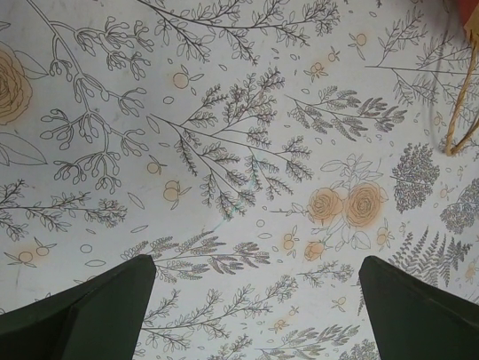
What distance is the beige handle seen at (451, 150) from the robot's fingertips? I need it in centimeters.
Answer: Around 25.2 cm, I'd say.
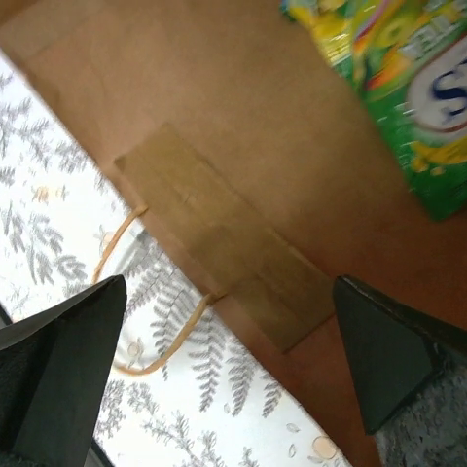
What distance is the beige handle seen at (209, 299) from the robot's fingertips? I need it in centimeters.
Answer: Around 8.3 cm, I'd say.
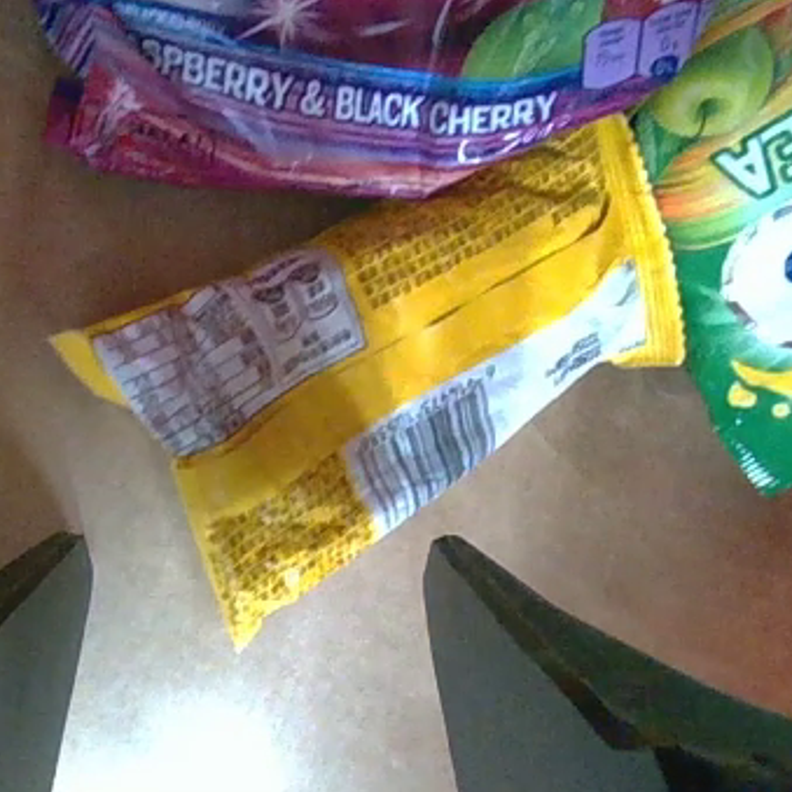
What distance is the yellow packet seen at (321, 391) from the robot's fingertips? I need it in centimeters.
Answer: Around 3.1 cm, I'd say.
